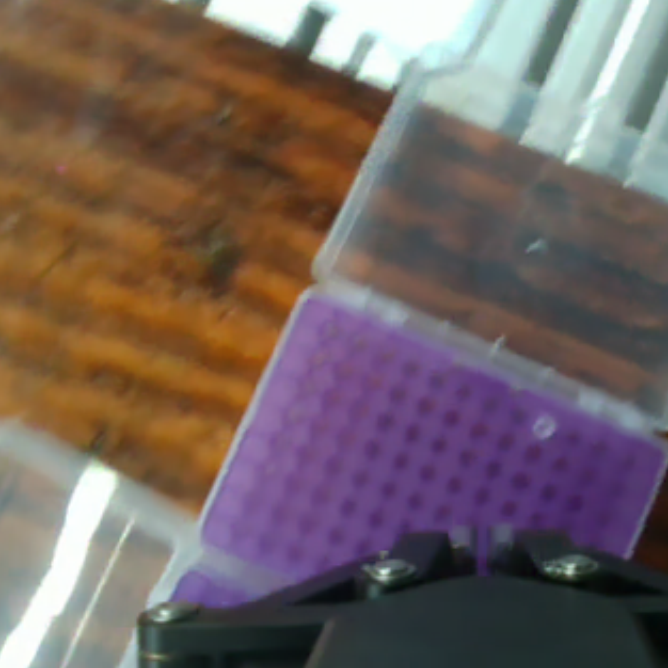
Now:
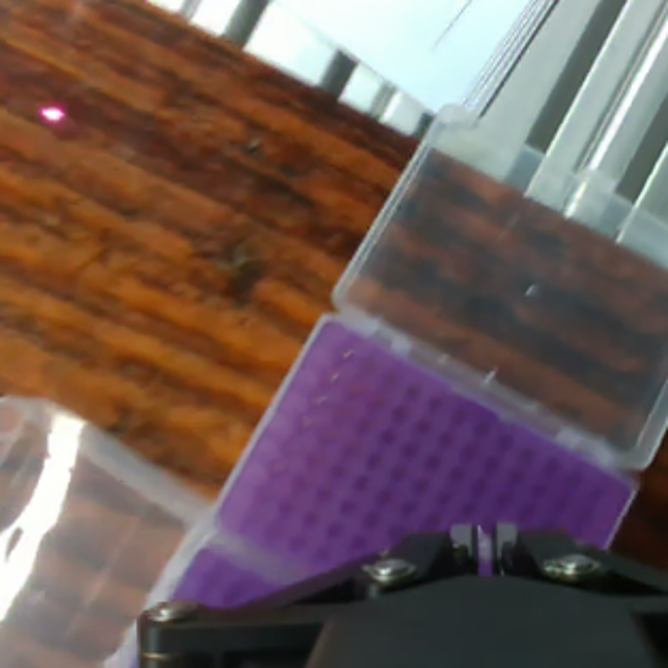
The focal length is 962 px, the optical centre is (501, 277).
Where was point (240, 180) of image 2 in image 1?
[210, 156]
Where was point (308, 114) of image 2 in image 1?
[280, 76]
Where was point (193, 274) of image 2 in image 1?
[165, 265]
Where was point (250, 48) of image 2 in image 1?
[213, 10]
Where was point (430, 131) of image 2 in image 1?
[411, 79]
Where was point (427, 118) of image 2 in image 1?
[408, 65]
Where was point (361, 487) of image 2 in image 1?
[365, 476]
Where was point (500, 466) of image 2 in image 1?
[516, 439]
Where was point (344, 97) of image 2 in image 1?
[317, 54]
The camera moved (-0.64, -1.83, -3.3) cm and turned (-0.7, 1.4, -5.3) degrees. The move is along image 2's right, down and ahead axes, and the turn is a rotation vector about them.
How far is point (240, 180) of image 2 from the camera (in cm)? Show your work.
Match in image 1: (210, 156)
Lens distortion: small
Without the rotation = (210, 156) rotated by (0.7, -1.4, 5.3) degrees = (197, 115)
Disparity in y = 115 − 180 = -65 px
Pixels from centre = 115 − 277 = -162 px
Depth = (focal length × move down − pixels from centre × move ahead) / disparity = (962 × (-1.83) − (-162) × (-3.3)) / (-65) = (-1760.46 − 534.6) / (-65) = -2295.06 / (-65) = 35.3 cm
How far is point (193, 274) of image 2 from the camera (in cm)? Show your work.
Match in image 1: (165, 265)
Lens distortion: small
Without the rotation = (165, 265) rotated by (0.7, -1.4, 5.3) degrees = (141, 221)
Disparity in y = 221 − 274 = -53 px
Pixels from centre = 221 − 277 = -56 px
Depth = (focal length × move down − pixels from centre × move ahead) / disparity = (962 × (-1.83) − (-56) × (-3.3)) / (-53) = (-1760.46 − 184.8) / (-53) = -1945.26 / (-53) = 36.7 cm
